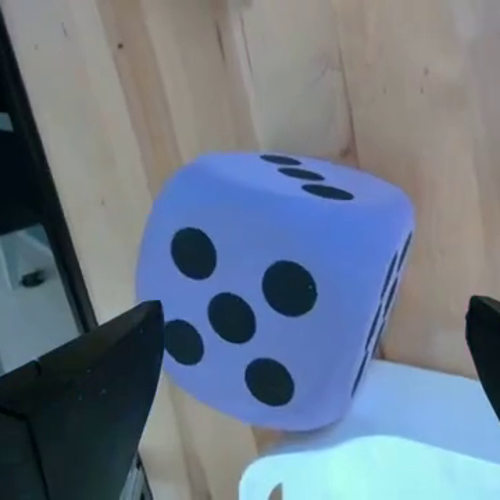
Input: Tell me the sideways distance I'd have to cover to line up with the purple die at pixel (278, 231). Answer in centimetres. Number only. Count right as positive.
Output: -1.2
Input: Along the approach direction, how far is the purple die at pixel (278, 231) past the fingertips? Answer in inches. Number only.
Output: 1.0
